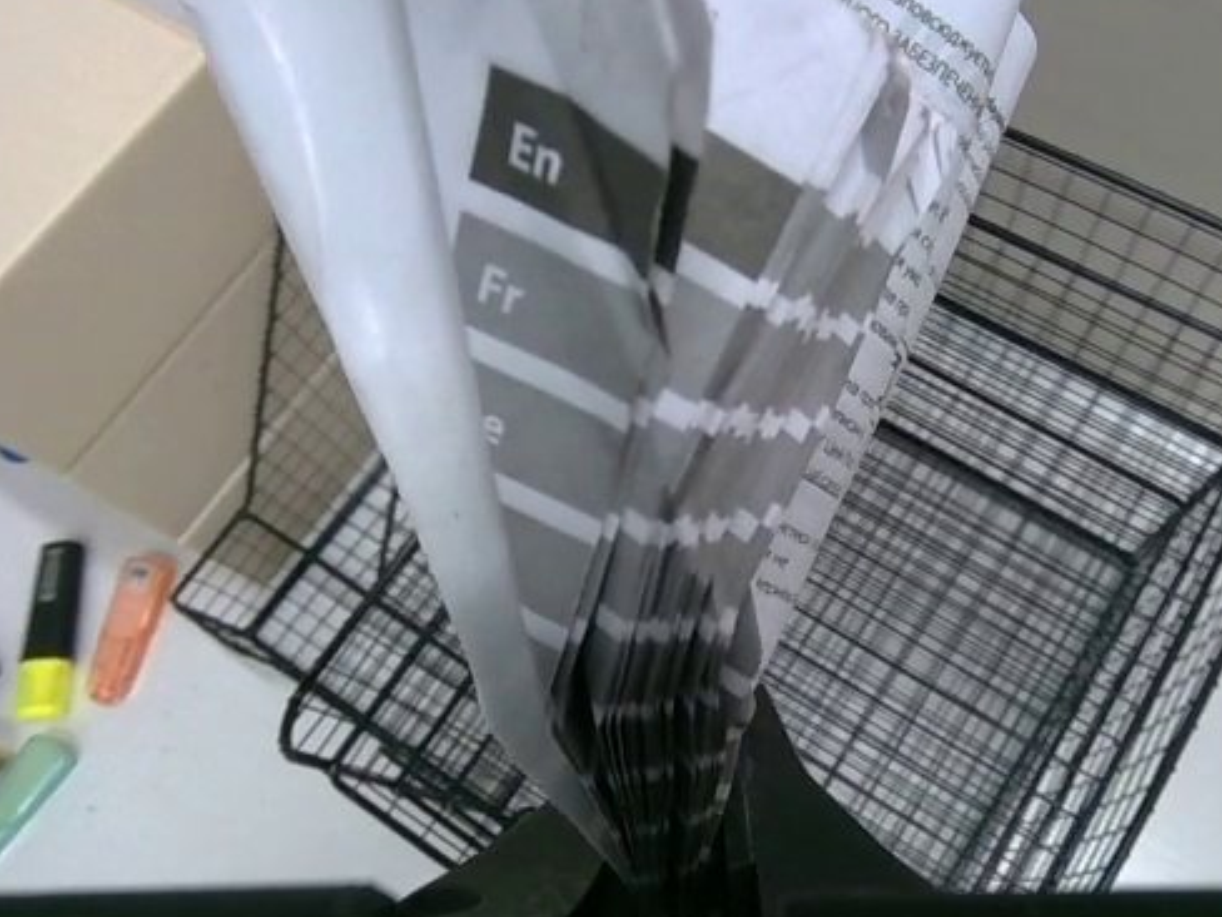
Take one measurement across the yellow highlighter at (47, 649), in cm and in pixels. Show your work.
True size ≈ 10.4 cm
Endpoints: (42, 719), (57, 542)
Size in pixels = sqrt((57 - 42)^2 + (719 - 542)^2) = 178 px
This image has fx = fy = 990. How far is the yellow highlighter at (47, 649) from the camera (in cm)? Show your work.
Depth = focal length * true size / size in pixels = 990 * 10.4 / 178 = 57.8 cm
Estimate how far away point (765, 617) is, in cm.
9.7
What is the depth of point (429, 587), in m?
0.557
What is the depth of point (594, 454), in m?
0.080
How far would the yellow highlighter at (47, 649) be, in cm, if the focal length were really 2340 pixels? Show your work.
Depth = focal length * true size / size in pixels = 2340 * 10.4 / 178 = 136.7 cm
